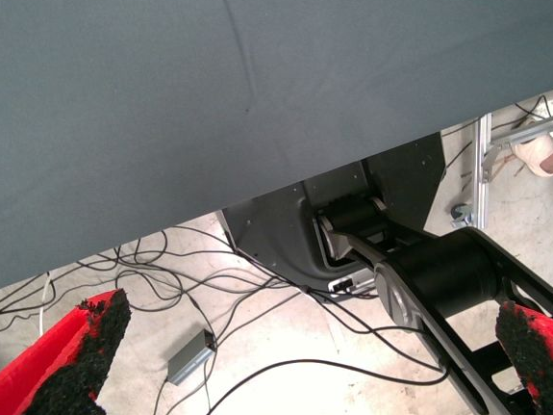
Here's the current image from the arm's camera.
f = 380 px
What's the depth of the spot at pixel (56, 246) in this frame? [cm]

Close to 27.6cm.

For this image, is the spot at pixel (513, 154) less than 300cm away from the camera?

yes

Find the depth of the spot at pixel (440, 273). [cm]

The spot at pixel (440, 273) sits about 55.6cm away.

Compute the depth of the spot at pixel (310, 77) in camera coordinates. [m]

The camera is 0.275m from the spot at pixel (310, 77).

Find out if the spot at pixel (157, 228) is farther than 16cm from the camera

yes

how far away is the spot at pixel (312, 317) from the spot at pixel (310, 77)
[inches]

My estimate is 52.9in.

